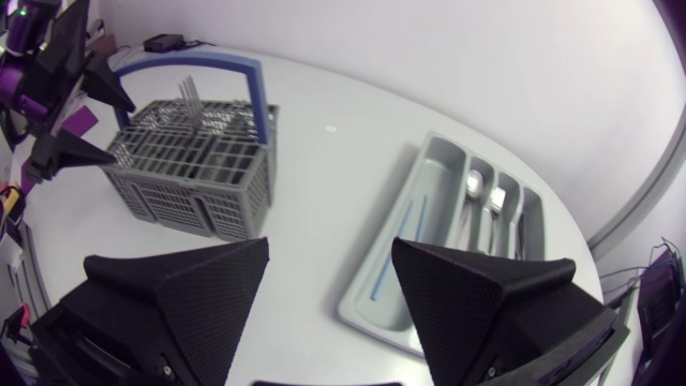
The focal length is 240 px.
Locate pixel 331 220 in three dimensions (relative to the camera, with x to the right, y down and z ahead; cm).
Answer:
(-0.2, 5.5, 33.8)

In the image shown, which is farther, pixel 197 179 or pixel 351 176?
pixel 351 176

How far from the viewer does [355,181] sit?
15.52 inches

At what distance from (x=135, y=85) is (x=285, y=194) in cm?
70.5

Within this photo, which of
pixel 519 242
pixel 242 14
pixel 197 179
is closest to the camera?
pixel 197 179

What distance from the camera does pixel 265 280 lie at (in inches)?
10.51

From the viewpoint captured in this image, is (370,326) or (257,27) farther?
(257,27)

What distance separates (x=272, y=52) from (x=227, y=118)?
59.8cm

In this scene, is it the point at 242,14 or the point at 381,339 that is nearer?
the point at 381,339

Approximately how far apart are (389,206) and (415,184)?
0.074 metres

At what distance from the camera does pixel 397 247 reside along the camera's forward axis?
0.104 meters

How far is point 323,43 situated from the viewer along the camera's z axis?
2.115 feet

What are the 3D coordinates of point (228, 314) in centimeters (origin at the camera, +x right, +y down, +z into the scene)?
(-3.5, 4.5, 6.8)

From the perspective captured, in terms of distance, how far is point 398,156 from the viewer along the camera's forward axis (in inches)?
17.84

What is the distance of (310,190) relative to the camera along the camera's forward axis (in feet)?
1.211

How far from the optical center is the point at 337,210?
0.351 m

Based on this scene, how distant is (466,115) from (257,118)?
584 millimetres

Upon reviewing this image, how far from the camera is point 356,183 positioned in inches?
15.41

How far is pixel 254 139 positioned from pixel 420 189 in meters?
0.285

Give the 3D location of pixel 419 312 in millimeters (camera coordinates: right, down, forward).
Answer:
(33, 51, 80)

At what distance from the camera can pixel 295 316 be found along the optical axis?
0.243 metres

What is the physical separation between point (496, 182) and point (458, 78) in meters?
0.321

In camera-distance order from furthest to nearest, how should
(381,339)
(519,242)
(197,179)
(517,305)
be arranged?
(519,242) > (381,339) > (197,179) > (517,305)
